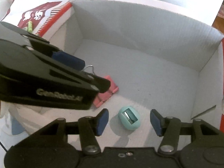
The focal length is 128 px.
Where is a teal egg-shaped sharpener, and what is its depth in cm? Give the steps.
Position in the image: (129, 118)
Edge pixels: (124, 106), (136, 129)
Size in pixels = sqrt((136 - 124)**2 + (129 - 106)**2) = 26 px
Actual size ~ 3.9 cm
Depth = focal length * actual size / size in pixels = 128 * 3.9 / 26 = 19.2 cm
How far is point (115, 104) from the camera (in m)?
0.216
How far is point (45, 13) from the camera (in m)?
0.355
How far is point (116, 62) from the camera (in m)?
0.253
